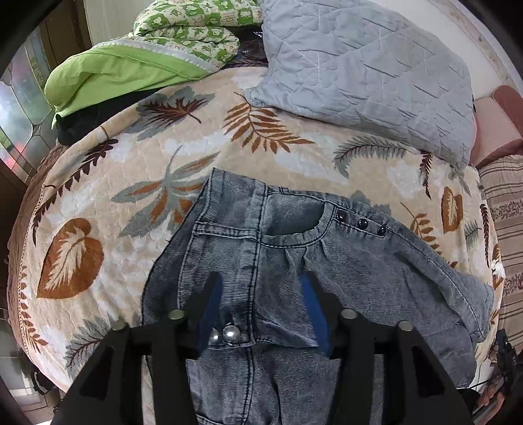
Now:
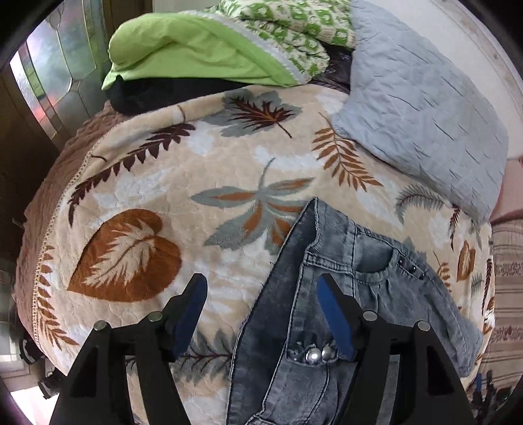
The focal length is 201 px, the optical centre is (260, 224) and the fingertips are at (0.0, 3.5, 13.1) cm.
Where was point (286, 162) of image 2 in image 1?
[192, 146]
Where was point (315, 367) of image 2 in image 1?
[220, 351]
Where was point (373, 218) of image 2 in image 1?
[300, 177]
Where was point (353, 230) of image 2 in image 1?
[261, 192]
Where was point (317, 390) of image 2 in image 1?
[238, 381]
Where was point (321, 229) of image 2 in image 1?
[216, 196]
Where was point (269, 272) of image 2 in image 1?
[164, 249]
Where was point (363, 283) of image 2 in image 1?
[276, 247]
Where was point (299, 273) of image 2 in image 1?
[188, 245]
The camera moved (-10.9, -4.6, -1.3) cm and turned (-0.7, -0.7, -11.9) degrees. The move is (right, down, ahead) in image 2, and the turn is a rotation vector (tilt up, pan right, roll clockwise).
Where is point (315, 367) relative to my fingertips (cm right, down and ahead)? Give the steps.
Match in image 1: (220, 351)
Lens distortion: too large to triangulate
Depth ~ 16.0 cm
Right of the camera ~ 5.6 cm
Down from the camera ~ 14.4 cm
From the fingertips = (right, down, depth) - fingertips = (5.6, 14.4, 16.0) - (0.0, 3.5, 13.1) = (5.6, 10.9, 2.9) cm
Between the fingers? no
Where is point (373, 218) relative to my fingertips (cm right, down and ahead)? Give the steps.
Match in image 1: (300, 177)
Lens distortion: too large to triangulate
Depth ~ 28.7 cm
Right of the camera ~ 18.2 cm
Down from the camera ~ -1.1 cm
From the fingertips = (right, down, depth) - fingertips = (18.2, -1.1, 28.7) - (0.0, 3.5, 13.1) = (18.2, -4.6, 15.6) cm
Between the fingers? no
